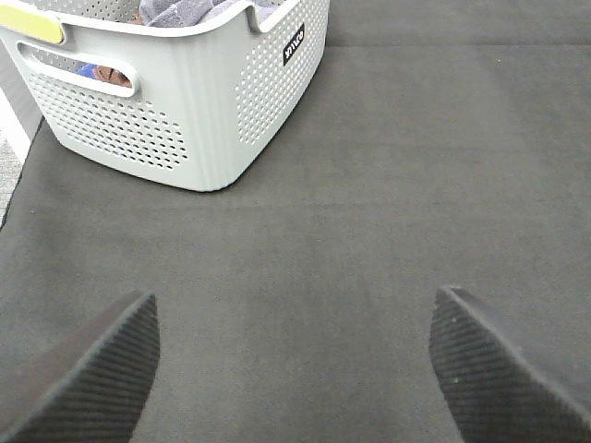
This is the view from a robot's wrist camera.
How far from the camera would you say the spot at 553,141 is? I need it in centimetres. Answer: Around 55.0 cm.
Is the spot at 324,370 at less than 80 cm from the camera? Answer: yes
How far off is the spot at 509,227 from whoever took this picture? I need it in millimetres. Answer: 461 mm or so.
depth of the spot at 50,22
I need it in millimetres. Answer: About 351 mm.
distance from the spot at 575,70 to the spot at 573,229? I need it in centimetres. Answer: It comes to 31.2 cm.
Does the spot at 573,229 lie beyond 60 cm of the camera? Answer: no
